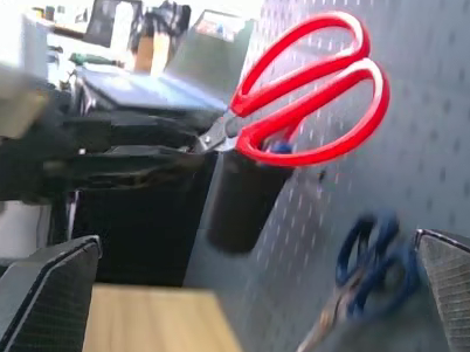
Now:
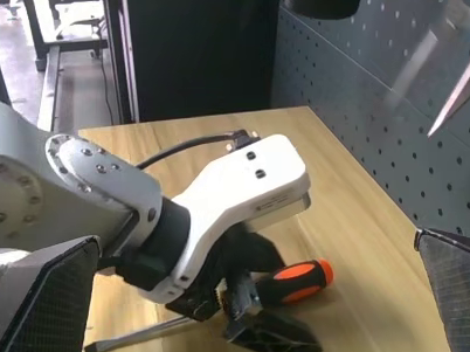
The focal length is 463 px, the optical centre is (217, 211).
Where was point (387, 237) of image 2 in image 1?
out of view
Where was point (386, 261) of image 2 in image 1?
out of view
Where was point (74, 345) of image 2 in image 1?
on the gripper
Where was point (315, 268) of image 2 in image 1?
out of view
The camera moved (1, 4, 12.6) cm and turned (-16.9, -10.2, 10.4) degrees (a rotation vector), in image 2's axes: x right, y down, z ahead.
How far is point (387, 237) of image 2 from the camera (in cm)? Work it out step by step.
Match in image 1: out of view, so can't triangulate
Depth by eye ≈ 41.4 cm
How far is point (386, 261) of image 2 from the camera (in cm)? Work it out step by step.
Match in image 1: out of view, so can't triangulate
Depth by eye ≈ 39.1 cm
